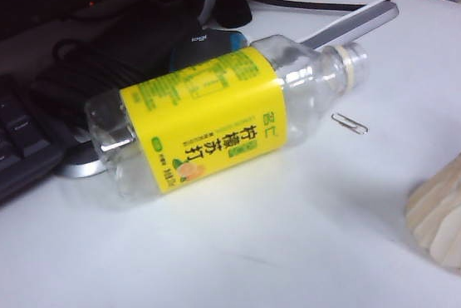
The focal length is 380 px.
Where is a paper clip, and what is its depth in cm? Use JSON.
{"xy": [342, 120], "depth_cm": 26.0}
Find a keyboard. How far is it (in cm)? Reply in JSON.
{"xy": [10, 147], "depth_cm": 23.9}
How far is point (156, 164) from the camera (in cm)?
20.4
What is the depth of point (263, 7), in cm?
39.2
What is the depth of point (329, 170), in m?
0.230
